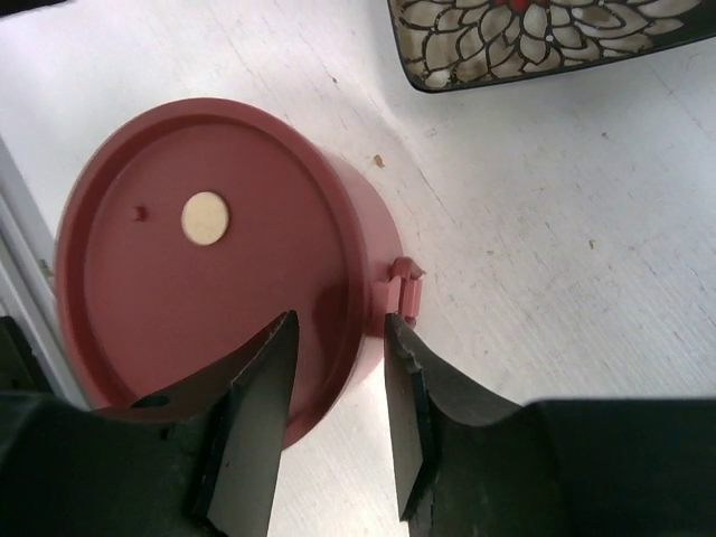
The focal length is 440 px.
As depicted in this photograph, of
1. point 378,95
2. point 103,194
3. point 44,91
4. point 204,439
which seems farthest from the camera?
point 44,91

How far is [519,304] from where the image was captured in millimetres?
202

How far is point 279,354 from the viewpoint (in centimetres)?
11.7

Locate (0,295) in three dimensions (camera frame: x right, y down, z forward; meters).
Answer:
(-0.263, 0.015, 0.318)

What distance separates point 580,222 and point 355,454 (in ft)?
0.523

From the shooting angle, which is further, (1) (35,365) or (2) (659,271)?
(1) (35,365)

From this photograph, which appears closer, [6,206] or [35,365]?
[35,365]

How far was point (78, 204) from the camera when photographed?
19.2 cm

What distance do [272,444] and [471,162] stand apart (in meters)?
0.156

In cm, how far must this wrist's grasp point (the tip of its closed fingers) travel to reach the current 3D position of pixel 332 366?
2.1

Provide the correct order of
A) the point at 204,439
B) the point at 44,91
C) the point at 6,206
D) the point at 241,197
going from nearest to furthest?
1. the point at 204,439
2. the point at 241,197
3. the point at 44,91
4. the point at 6,206

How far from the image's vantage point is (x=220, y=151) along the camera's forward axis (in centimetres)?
17.6

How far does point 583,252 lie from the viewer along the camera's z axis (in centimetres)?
19.3

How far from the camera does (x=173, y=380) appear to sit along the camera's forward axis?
189mm

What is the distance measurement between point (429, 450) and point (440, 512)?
10 mm

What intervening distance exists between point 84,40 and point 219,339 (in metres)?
0.235

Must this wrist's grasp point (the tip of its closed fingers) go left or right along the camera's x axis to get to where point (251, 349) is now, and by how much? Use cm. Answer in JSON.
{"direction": "left", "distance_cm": 2.0}

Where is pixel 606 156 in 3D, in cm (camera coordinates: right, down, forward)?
(10.8, -5.2, 18.9)

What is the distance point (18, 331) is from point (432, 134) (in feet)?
1.037

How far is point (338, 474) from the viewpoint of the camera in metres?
0.234

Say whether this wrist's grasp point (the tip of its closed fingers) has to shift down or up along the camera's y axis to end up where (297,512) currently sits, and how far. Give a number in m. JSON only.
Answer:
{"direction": "down", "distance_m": 0.116}

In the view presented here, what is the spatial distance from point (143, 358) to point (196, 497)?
0.490ft

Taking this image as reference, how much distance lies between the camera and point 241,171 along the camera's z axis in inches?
6.85

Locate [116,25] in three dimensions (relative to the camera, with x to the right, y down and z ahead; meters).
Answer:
(-0.151, -0.156, 0.270)

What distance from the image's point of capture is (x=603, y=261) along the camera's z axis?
0.626 ft

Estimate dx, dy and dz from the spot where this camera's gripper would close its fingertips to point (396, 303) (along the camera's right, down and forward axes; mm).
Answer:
(21, -6, 18)

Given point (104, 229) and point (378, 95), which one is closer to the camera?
point (104, 229)
